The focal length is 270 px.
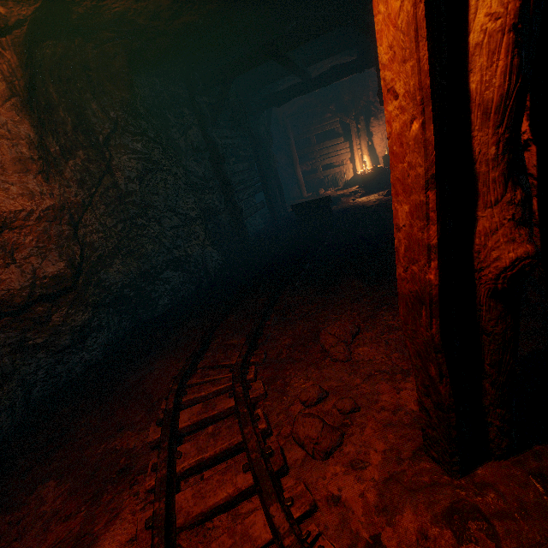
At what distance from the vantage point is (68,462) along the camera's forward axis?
9.01ft

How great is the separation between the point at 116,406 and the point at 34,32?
4559mm

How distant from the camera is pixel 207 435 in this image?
95.4 inches

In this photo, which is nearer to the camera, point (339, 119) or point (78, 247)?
point (78, 247)

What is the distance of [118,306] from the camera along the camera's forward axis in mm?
5055

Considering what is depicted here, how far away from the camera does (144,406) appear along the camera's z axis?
3.25 meters

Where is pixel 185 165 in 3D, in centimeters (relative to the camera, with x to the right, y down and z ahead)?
(-217, -266, 672)

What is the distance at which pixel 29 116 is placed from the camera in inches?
136

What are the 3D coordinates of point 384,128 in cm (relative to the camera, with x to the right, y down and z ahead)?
(514, -681, 1279)

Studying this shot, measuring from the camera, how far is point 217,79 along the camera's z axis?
636 cm

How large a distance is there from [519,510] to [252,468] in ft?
5.17

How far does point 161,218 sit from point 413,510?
5769mm

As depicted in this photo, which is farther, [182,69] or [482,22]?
[182,69]

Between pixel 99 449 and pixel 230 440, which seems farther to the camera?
pixel 99 449

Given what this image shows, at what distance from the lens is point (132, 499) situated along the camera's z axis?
7.04ft

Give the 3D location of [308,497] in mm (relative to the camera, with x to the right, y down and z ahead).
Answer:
(224, 1438, 1767)

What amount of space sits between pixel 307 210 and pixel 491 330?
6897 millimetres

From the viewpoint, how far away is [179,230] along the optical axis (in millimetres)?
6016

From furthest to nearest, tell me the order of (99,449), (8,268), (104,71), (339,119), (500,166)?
(339,119), (104,71), (8,268), (99,449), (500,166)

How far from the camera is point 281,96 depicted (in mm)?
8281

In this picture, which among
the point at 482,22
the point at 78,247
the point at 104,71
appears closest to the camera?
the point at 482,22

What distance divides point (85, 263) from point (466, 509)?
5.14m

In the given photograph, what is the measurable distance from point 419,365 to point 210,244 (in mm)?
5618
